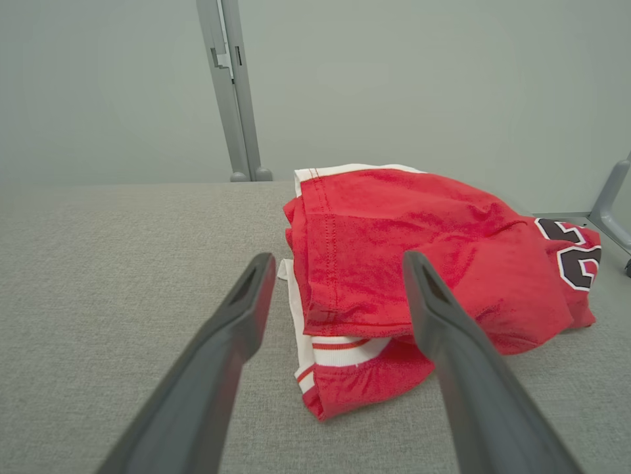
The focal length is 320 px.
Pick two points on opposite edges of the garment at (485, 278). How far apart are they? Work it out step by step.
Actual size ≈ 22.7 cm
Opposite edges: (290, 296), (597, 268)
Size in pixels = √((597 - 290)² + (296 - 268)²) = 308 px
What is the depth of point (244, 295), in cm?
8.9
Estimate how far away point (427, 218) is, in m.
0.220
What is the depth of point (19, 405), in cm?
19.5
